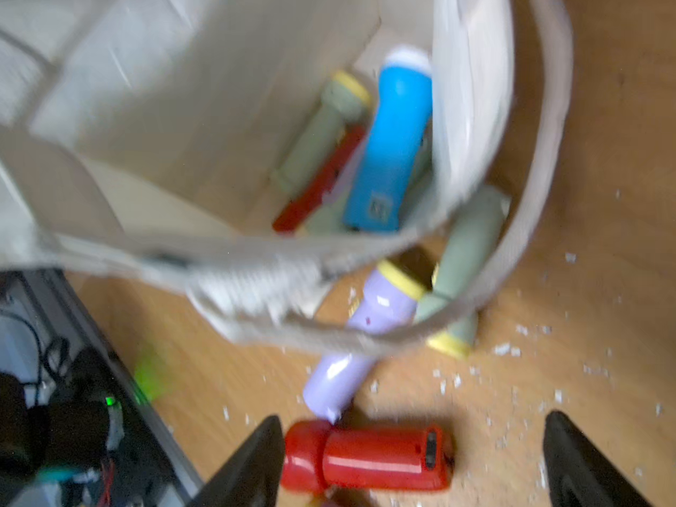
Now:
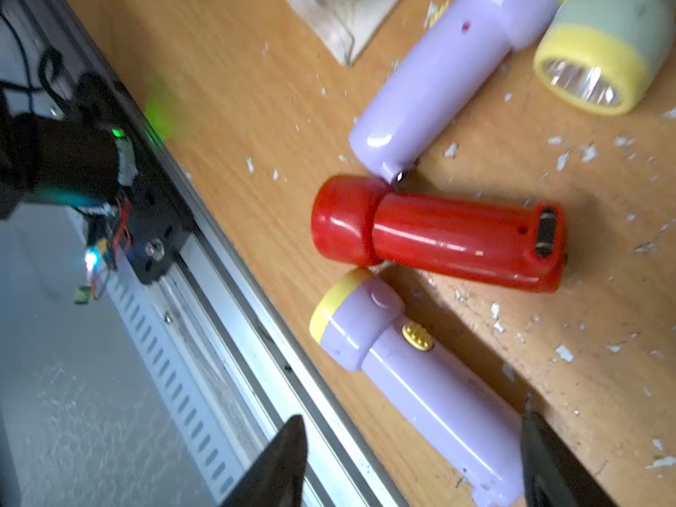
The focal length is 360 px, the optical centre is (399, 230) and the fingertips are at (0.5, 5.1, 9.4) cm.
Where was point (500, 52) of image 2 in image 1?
[393, 327]
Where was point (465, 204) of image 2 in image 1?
[383, 433]
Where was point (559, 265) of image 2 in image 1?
[444, 470]
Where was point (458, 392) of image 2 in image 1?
out of view
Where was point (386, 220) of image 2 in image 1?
[332, 453]
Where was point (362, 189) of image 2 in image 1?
[313, 432]
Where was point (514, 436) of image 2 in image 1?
out of view
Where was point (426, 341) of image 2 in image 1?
out of view
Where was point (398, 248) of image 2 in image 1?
[342, 475]
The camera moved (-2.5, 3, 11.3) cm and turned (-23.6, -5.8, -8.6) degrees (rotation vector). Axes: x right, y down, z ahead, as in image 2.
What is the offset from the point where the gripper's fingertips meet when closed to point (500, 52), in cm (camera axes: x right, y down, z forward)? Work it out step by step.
Same point in image 1: (393, 327)
Lens distortion: small, but non-square pixels can throw off triangulation
Depth: about 16.4 cm
Right of the camera: about 4.6 cm
Down from the camera: about -7.5 cm
From the fingertips = (right, down, depth) - fingertips = (4.6, -7.5, 16.4) - (0.5, 5.1, 9.4) = (4.1, -12.6, 7.0) cm
Would closing now pinch that exact spot? no
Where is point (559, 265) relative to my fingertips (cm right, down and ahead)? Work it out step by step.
Same point in image 1: (444, 470)
Lens distortion: small
With the camera's turn undone = (444, 470) rotated by (23.6, 5.8, 8.6) degrees = (451, 302)
Disparity in x = 451 - 559 = -108 px
Pixels from centre = 451 - 399 = 52 px
Depth = (focal length * move right - pixels from centre * move ahead) / disparity = (360 * (-2.5) - 52 * 11.3) / (-108) = (-900 - 587.6) / (-108) = -1487.6 / (-108) = 13.8 cm
Right of the camera = (x - centre x) * depth / focal length = (559 - 399) * 13.8 / 360 = 6.1 cm
Down from the camera = (y - centre y) * depth / focal length = (265 - 230) * 13.8 / 360 = 1.3 cm
From the fingertips = (right, down, depth) - fingertips = (6.1, 1.3, 13.8) - (0.5, 5.1, 9.4) = (5.6, -3.8, 4.4) cm
Would closing now pinch that exact spot? no
